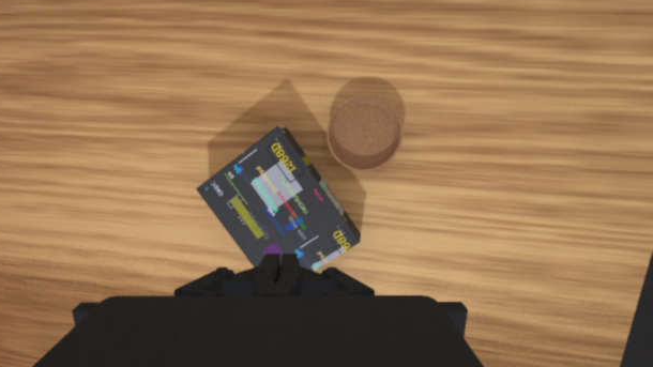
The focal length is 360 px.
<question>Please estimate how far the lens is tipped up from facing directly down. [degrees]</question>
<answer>10</answer>
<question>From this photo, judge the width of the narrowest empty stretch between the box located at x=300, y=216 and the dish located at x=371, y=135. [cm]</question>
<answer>2</answer>
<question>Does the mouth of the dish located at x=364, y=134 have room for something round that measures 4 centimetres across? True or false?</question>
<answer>true</answer>
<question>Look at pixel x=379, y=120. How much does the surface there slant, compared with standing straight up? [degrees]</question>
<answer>90</answer>
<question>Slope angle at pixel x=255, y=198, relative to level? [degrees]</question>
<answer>0</answer>
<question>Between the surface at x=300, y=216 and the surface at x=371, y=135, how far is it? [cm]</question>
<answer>9</answer>
